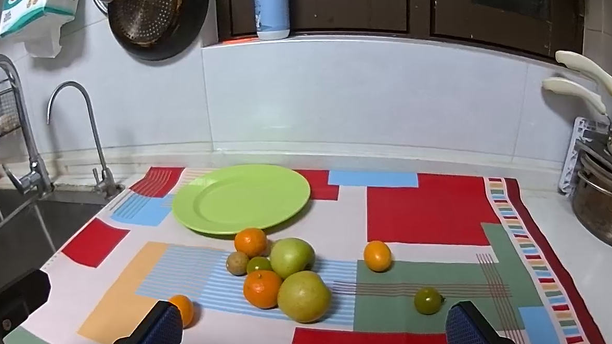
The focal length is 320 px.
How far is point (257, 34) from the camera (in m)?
0.500
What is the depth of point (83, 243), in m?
0.396
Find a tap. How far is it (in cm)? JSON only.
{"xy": [39, 181], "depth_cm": 58.4}
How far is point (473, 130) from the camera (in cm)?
51.8
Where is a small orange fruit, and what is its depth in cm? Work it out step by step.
Pixel: (250, 240)
Edges: (235, 246), (266, 238)
Size in pixels = sqrt((266 - 235)^2 + (246 - 238)^2) = 32 px
True size: about 3.9 cm
Distance = focal length * true size / size in pixels = 320 * 3.9 / 32 = 39.0 cm
